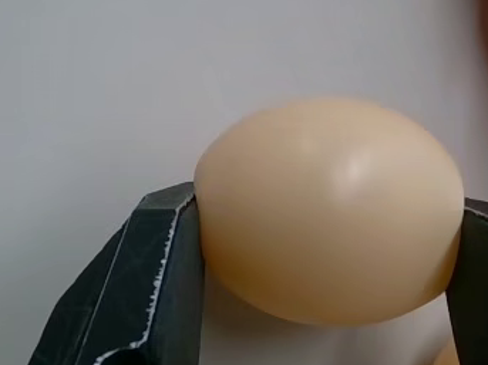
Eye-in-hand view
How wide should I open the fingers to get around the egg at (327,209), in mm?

41 mm

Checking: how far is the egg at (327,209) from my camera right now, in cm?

8.0 cm

